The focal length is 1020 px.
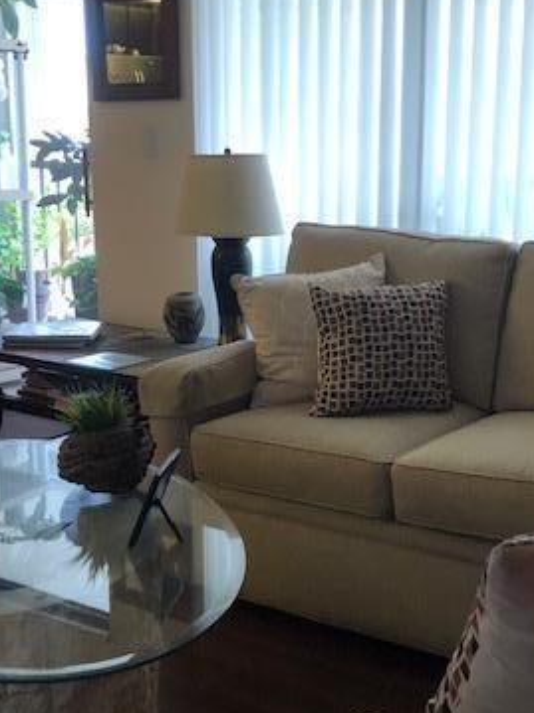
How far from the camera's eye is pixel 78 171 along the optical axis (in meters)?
5.33

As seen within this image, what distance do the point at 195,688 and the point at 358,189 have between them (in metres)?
1.83

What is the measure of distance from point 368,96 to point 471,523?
66.9 inches

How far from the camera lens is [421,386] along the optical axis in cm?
272

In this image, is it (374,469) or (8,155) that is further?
(8,155)

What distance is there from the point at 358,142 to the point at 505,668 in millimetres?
2708

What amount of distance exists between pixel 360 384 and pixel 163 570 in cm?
97

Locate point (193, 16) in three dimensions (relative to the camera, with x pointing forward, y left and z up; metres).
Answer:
(3.79, 0.27, 1.24)

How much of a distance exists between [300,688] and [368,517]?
427mm

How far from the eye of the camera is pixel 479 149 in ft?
10.6

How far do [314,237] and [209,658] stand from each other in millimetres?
1367

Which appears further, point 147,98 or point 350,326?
point 147,98

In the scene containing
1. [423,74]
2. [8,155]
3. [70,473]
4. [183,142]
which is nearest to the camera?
[70,473]

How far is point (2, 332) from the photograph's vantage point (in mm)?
3723

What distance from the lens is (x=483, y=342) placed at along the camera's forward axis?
2857 millimetres

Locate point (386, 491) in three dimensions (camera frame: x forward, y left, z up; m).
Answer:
(2.39, -0.28, -0.32)

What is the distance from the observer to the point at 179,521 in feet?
6.89

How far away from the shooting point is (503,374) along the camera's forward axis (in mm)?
2853

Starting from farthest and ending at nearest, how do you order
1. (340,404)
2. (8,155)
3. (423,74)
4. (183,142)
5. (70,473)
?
(8,155) > (183,142) > (423,74) > (340,404) > (70,473)

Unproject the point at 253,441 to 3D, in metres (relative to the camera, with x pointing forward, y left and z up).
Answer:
(2.59, 0.03, -0.22)

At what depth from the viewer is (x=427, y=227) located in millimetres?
3375

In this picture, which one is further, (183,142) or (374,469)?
(183,142)

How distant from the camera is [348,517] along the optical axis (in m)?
2.48
